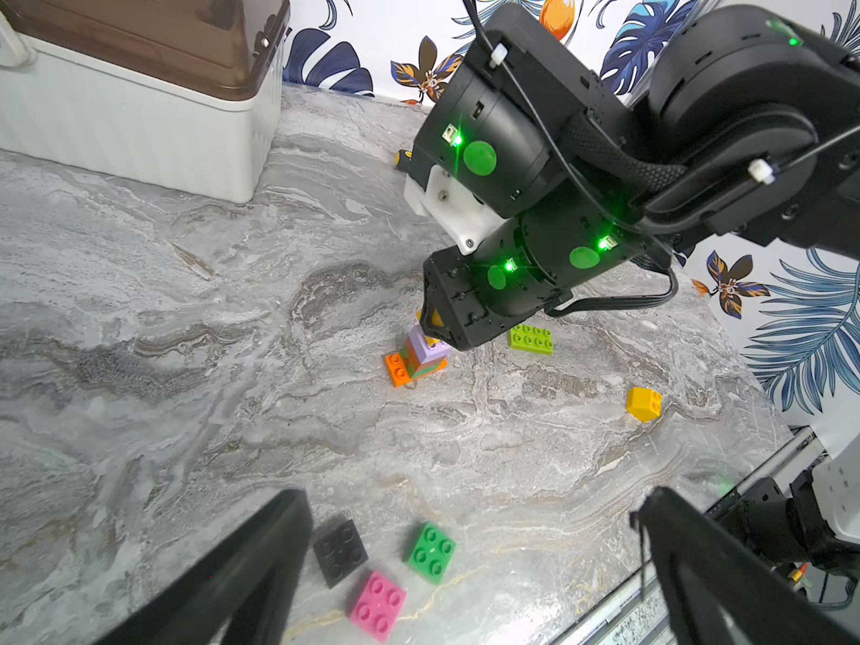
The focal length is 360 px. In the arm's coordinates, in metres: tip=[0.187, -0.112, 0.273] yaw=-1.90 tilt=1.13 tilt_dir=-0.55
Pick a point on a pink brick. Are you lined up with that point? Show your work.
Pink brick: at (374, 614)
Going straight down, the gripper lands at: (347, 554)
Offset right in the image ≈ 0.027 m
Offset up in the image ≈ -0.035 m
Image right, in the arm's axes = (cos(yaw), sin(yaw)) = (cos(-1.90), sin(-1.90)) = (-0.323, -0.946)
Image up, in the arm's axes = (-sin(yaw), cos(yaw)) = (0.946, -0.323)
Move = offset right × image right + offset up × image up = 0.027 × (-0.323, -0.946) + (-0.035) × (0.946, -0.323) = (-0.042, -0.014) m
Goal = tip + move = (0.187, -0.112) + (-0.042, -0.014) = (0.145, -0.126) m
Distance to move = √((-0.042)² + (-0.014)²) = 0.044 m
Lined up (within 0.02 m)? 0.044 ≥ 0.02, so no
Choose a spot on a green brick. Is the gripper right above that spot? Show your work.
Green brick: at (435, 549)
Going straight down, the gripper lands at: (347, 554)
Offset right in the image ≈ 0.070 m
Offset up in the image ≈ 0.004 m
Image right, in the arm's axes = (cos(yaw), sin(yaw)) = (cos(-1.90), sin(-1.90)) = (-0.323, -0.946)
Image up, in the arm's axes = (-sin(yaw), cos(yaw)) = (0.946, -0.323)
Move = offset right × image right + offset up × image up = 0.070 × (-0.323, -0.946) + 0.004 × (0.946, -0.323) = (-0.019, -0.068) m
Goal = tip + move = (0.187, -0.112) + (-0.019, -0.068) = (0.168, -0.180) m
Distance to move = √((-0.019)² + (-0.068)²) = 0.071 m
Lined up (within 0.02 m)? 0.071 ≥ 0.02, so no
